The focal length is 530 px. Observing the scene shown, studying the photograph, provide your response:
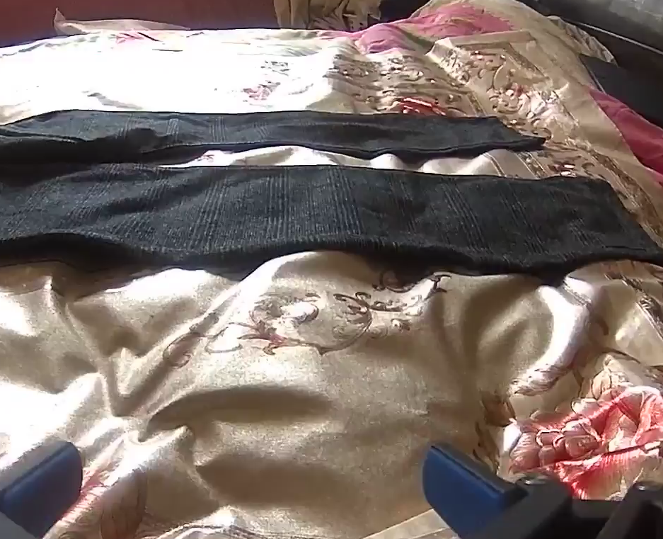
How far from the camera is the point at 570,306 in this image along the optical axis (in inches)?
12.99

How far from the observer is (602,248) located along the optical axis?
0.392m

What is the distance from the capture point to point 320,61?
85.4 centimetres

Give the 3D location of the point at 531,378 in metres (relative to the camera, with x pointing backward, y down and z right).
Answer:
(-0.286, 0.060, 0.117)

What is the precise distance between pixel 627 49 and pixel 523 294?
0.891m

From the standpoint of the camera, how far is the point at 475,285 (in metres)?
0.345

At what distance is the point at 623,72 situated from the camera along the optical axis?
2.667ft

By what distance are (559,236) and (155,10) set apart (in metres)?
2.103

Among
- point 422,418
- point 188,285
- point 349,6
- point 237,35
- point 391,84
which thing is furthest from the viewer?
point 349,6

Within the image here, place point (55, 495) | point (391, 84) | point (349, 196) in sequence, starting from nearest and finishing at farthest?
point (55, 495) < point (349, 196) < point (391, 84)

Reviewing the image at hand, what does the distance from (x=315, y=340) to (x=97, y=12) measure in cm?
222.8

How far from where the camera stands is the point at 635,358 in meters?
0.285

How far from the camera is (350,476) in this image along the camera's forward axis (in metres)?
0.210

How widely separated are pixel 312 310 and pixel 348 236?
93 mm

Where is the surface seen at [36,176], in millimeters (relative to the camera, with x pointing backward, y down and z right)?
(-440, -96, -276)

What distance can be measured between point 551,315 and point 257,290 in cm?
19.4

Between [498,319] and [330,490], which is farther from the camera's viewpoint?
[498,319]

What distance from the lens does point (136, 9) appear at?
194.9cm

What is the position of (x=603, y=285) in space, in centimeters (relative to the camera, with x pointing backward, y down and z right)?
(-34.2, 0.7, 19.7)

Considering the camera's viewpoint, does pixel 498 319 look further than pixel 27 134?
No

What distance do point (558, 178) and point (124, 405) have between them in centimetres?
45.8

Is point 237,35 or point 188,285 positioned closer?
point 188,285

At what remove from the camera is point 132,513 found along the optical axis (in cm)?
18.0
